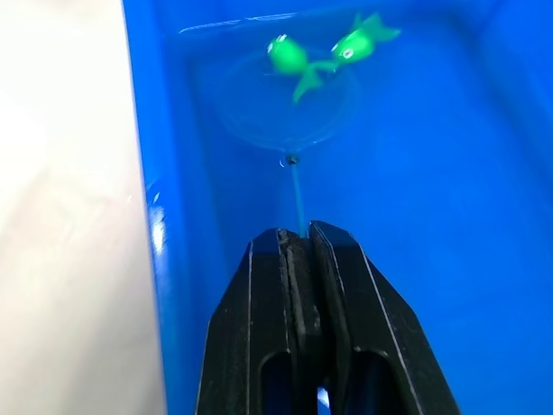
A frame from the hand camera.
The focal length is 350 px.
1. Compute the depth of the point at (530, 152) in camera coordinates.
Somewhere near 6.8 in.
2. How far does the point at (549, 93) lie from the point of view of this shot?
Estimated at 6.5 in.
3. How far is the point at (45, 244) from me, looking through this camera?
Roughly 6.9 in.
